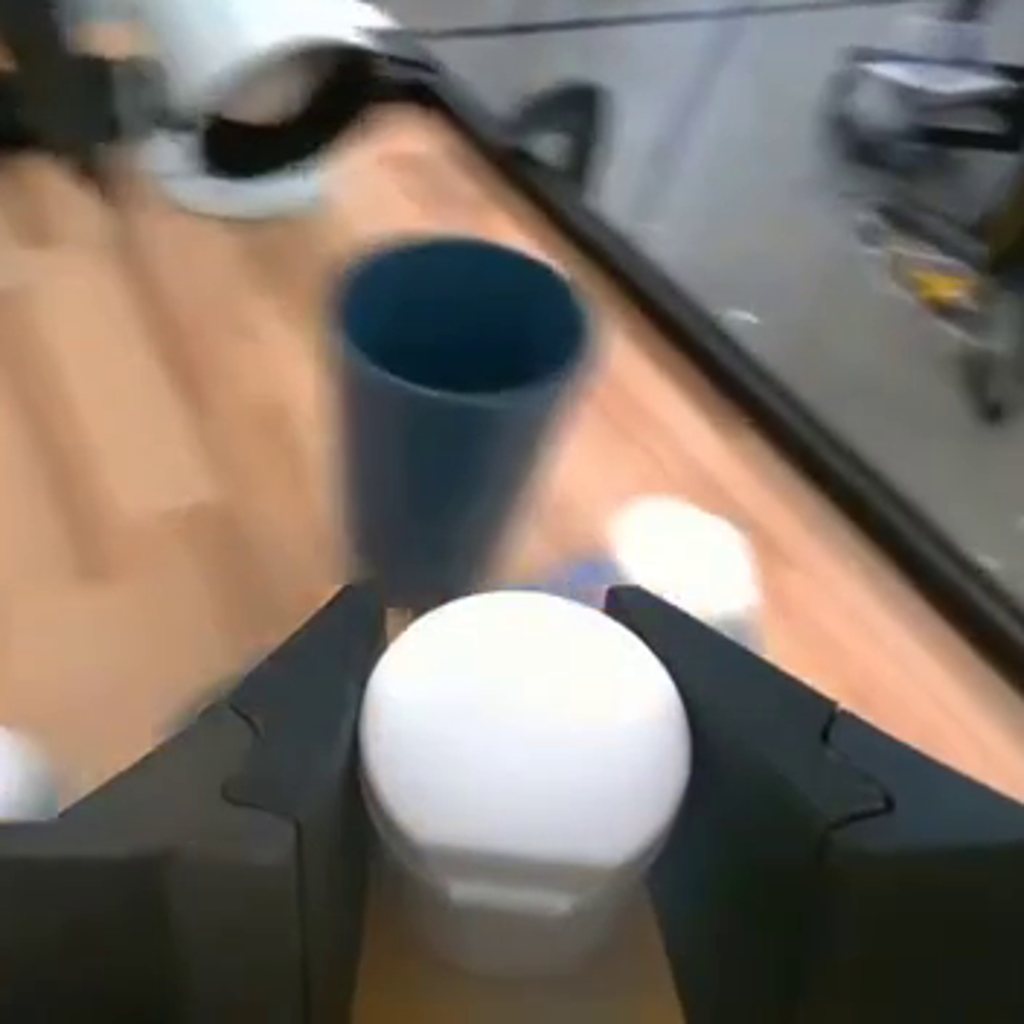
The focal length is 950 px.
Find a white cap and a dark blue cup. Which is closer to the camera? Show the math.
White cap: at (679, 548), depth ≈ 17.4 cm
Dark blue cup: at (461, 312), depth ≈ 32.7 cm
Compare the depths: 17.4 < 32.7
Closer to the camera: white cap
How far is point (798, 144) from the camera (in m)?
2.628
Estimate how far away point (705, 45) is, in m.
3.036
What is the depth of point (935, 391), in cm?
192.2
